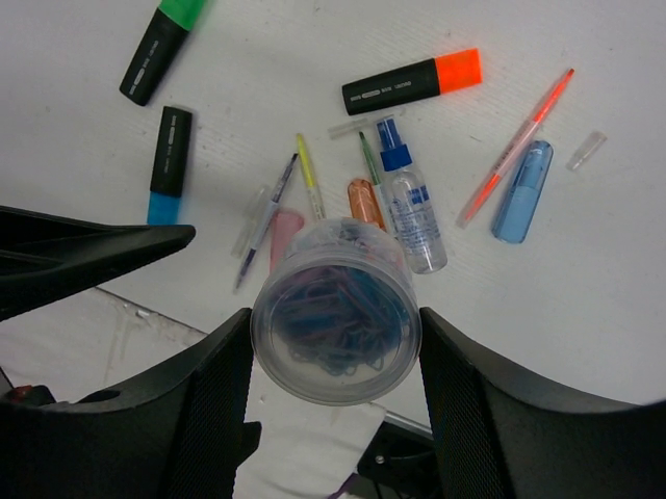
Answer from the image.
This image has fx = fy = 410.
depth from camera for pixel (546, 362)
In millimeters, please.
394 mm
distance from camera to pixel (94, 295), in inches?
15.8 in
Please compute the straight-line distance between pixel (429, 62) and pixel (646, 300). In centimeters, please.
28.8 cm
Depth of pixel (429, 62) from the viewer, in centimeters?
30.4 cm
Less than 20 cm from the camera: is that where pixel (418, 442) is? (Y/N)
N
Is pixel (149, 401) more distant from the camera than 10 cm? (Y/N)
N
